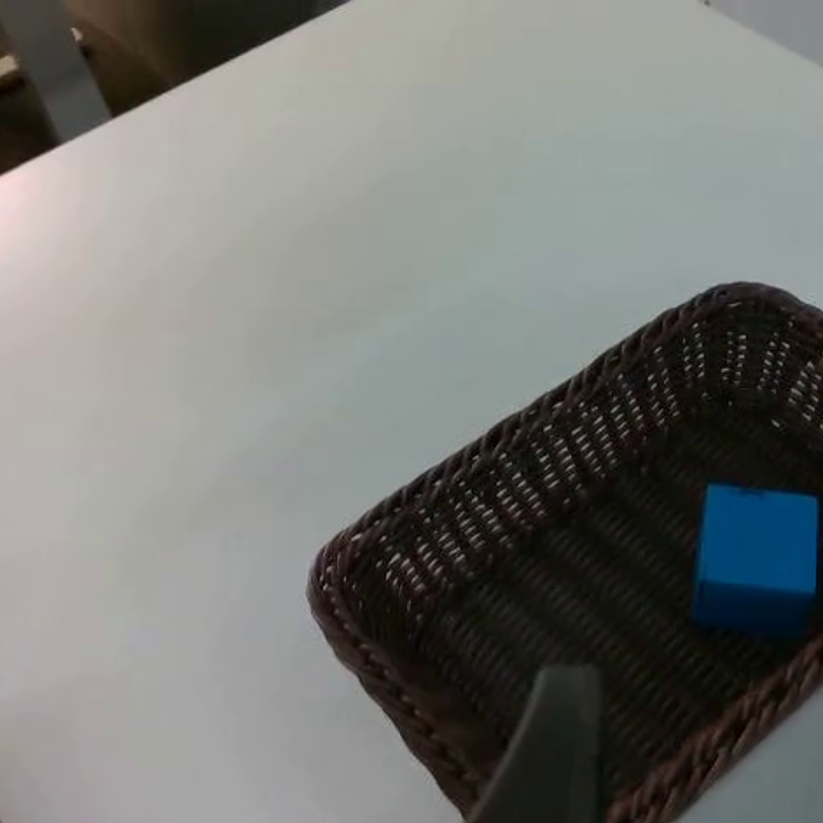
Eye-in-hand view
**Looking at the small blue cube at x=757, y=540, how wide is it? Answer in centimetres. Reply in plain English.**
A gripper closing on the small blue cube at x=757, y=540 needs an opening of about 5.2 cm.

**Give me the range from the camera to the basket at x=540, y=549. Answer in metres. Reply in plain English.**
Seen from the camera, the basket at x=540, y=549 lies at a depth of 0.543 m.

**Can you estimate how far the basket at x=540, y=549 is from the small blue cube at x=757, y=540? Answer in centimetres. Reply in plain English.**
The actual distance between the small blue cube at x=757, y=540 and the basket at x=540, y=549 is close to 12.0 cm.

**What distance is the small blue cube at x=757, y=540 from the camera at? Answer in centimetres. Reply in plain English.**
From where the picture was taken, the small blue cube at x=757, y=540 is about 47.4 cm away.

